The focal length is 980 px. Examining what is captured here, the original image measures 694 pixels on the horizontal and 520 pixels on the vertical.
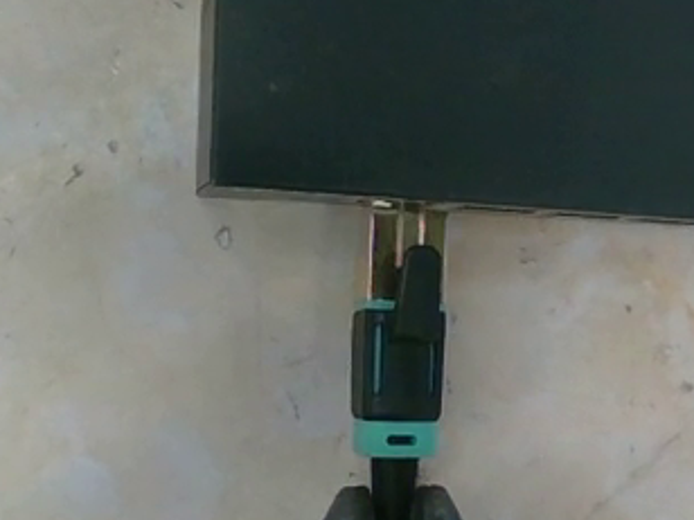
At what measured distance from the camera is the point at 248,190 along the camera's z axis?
12.9 centimetres

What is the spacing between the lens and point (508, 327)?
16.0cm

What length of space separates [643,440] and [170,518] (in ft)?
0.267

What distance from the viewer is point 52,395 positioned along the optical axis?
14.4cm

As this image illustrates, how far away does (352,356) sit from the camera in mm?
140

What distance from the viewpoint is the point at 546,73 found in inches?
5.22

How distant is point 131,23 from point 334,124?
0.038m

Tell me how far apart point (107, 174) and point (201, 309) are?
24 millimetres

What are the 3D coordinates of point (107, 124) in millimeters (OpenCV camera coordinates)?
(-34, -19, 146)

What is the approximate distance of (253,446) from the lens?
0.493 ft

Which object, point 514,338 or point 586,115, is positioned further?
point 514,338

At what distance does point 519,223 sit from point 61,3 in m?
0.076

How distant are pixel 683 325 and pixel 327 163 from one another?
0.251ft

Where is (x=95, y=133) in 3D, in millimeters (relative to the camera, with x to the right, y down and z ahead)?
(-35, -18, 145)

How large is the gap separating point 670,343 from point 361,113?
0.074m

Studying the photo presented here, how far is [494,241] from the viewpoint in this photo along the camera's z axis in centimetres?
15.9

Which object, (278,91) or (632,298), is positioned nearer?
(278,91)

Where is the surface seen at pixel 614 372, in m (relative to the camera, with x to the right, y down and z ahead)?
(0.046, 0.019, 0.164)

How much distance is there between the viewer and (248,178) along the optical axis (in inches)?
5.05

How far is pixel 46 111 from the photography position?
144 millimetres

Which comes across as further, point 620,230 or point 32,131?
point 620,230
